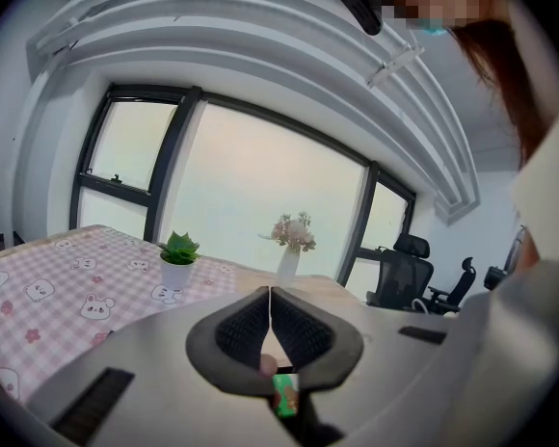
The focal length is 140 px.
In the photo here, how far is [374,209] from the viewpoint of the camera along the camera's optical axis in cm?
138.2

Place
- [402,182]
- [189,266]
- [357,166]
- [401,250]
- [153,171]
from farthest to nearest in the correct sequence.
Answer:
[402,182], [357,166], [401,250], [153,171], [189,266]

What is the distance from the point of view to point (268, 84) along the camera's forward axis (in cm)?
66.6

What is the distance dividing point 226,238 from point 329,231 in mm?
882

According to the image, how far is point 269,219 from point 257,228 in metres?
0.117

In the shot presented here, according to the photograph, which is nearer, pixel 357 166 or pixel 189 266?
pixel 189 266

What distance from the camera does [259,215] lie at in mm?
1099

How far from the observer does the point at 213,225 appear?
3.339 ft

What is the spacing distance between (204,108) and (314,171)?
40.46 inches

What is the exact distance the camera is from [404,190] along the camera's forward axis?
1.452 metres

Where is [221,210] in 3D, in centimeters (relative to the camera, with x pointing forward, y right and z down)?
(101.6, -42.9, -9.4)

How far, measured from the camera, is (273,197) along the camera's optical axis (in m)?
1.107

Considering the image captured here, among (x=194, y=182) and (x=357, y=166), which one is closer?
(x=194, y=182)

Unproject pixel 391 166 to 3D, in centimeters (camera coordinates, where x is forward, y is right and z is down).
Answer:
(118.9, 111.9, -55.1)

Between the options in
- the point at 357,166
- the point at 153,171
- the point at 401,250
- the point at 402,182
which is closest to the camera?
the point at 153,171

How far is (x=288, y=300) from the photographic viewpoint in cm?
9.1

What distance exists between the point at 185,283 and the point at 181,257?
0.326ft

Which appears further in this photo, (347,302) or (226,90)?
(226,90)

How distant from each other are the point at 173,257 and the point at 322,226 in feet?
3.741

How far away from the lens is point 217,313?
2.67 inches

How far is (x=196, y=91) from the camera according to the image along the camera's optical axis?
729 millimetres

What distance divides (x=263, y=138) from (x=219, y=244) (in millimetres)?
892

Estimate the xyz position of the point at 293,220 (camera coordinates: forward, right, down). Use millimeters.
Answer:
(563, 54, -13)
